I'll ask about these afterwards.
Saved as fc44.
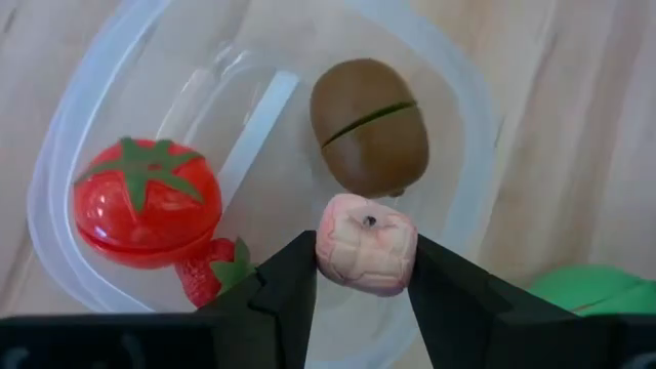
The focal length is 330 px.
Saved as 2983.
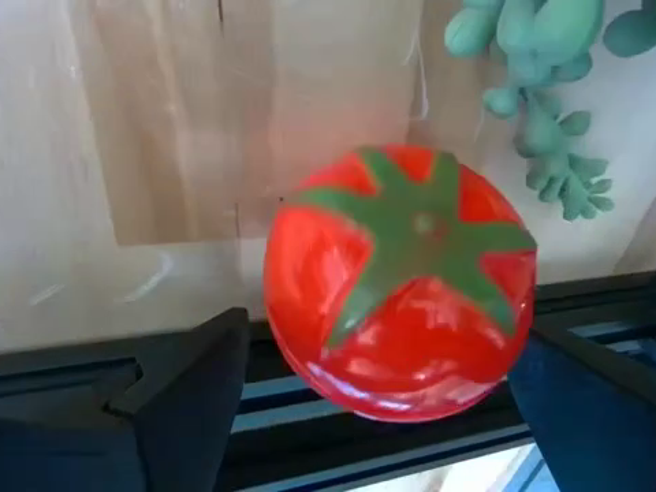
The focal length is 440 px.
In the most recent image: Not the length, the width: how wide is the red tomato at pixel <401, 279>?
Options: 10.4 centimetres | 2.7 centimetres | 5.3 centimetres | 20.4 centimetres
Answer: 5.3 centimetres
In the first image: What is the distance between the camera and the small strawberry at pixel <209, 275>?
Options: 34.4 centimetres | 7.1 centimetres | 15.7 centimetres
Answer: 15.7 centimetres
